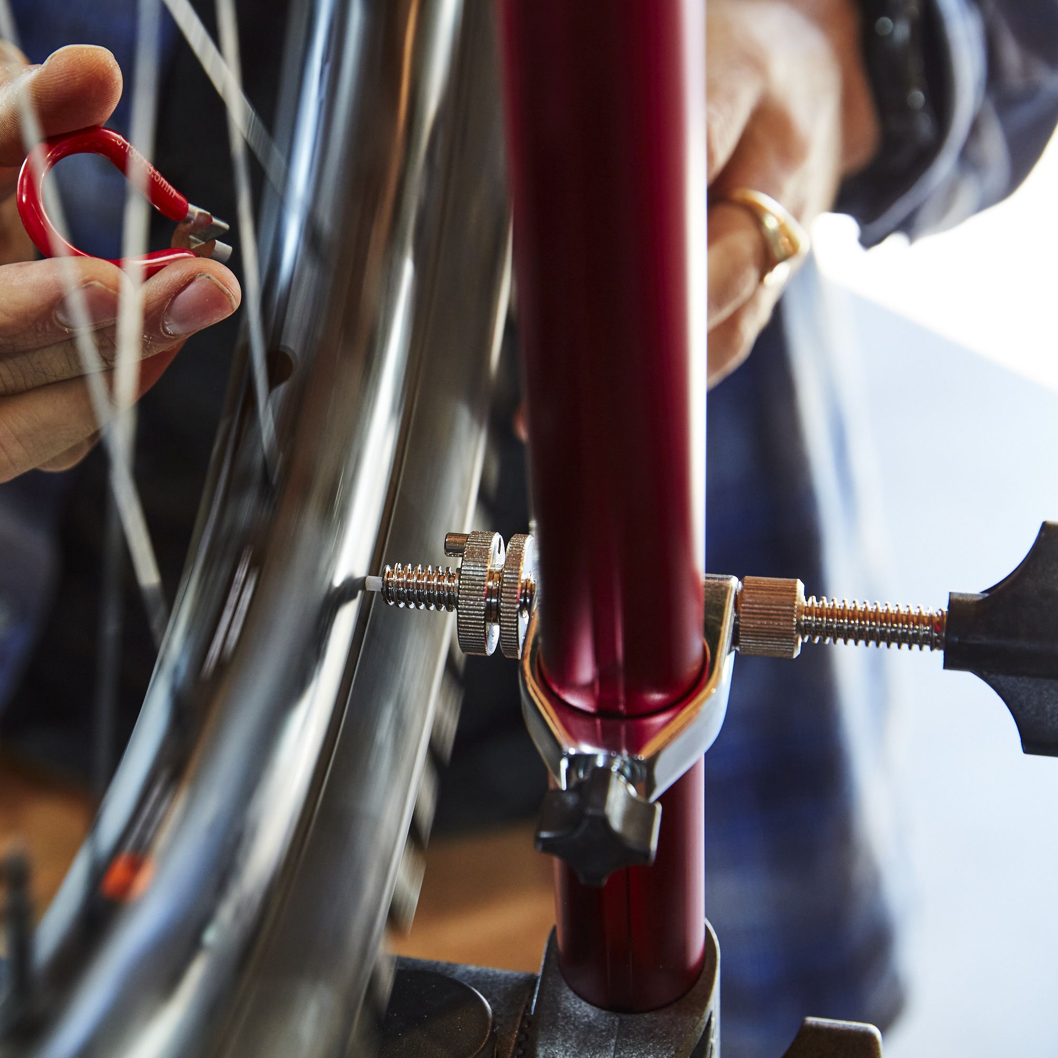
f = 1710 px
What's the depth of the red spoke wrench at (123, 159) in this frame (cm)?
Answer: 37.2
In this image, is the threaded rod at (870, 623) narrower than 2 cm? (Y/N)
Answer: Y
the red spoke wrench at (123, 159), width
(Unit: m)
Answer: 0.024
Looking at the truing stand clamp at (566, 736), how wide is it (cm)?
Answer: 5.3
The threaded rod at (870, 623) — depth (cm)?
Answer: 38.0
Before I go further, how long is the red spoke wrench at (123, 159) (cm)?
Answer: 4.7
